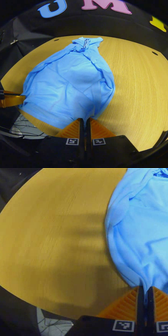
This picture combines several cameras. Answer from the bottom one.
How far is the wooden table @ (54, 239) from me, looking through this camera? 0.21 m
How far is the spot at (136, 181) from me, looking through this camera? 0.20 m
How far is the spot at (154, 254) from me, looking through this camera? 0.14 m
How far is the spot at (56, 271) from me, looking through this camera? 0.18 m
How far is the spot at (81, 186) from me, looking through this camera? 0.26 m
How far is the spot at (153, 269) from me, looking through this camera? 0.13 m
